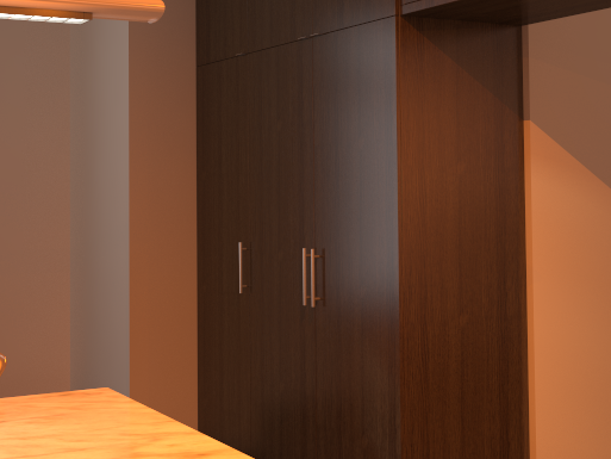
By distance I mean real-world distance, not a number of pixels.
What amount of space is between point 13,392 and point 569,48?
388 centimetres

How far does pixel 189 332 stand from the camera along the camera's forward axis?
581 centimetres

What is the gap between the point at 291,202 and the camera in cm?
487

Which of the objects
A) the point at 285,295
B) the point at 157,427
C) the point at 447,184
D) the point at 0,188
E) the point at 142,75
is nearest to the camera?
the point at 157,427

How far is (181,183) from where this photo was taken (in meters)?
5.76

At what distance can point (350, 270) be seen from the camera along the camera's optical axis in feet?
14.6

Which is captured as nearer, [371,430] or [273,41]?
[371,430]

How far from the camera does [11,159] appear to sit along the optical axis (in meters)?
6.35

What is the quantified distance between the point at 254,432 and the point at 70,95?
2.49 metres

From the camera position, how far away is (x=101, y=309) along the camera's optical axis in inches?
237

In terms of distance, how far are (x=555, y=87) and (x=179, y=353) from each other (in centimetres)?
253

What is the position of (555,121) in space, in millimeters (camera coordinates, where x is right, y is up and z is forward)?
(1058, 460, 4471)

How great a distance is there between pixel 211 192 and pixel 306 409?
4.57ft

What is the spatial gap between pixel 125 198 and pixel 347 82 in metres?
1.74

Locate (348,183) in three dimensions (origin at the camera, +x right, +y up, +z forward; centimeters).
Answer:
(18, 20, 444)

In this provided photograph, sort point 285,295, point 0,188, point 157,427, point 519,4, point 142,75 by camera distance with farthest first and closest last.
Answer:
point 0,188
point 142,75
point 285,295
point 519,4
point 157,427

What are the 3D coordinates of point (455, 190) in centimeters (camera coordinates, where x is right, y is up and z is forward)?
(60, 16, 426)

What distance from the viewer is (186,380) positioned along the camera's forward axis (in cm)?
581

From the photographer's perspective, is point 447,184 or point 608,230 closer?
point 447,184

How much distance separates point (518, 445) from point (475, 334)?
0.51 metres

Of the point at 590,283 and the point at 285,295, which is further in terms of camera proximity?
the point at 285,295

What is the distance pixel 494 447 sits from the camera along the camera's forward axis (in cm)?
439

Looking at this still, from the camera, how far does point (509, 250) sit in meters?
4.41
